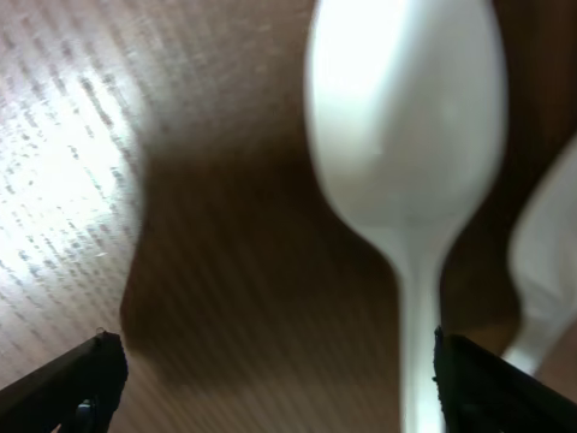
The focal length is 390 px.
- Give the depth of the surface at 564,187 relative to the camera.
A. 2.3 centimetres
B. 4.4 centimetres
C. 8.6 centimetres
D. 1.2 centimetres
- C. 8.6 centimetres
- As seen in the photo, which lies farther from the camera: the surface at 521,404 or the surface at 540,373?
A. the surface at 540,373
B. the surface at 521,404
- A. the surface at 540,373
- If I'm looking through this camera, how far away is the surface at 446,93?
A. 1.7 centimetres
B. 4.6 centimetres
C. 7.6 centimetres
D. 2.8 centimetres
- C. 7.6 centimetres
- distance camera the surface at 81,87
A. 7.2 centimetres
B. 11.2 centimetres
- A. 7.2 centimetres
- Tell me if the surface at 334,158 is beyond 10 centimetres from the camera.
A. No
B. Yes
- A. No
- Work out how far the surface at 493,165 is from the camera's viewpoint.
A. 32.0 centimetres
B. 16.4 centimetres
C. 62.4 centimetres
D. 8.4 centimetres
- D. 8.4 centimetres
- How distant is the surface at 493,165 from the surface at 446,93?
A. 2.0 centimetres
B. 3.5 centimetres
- A. 2.0 centimetres
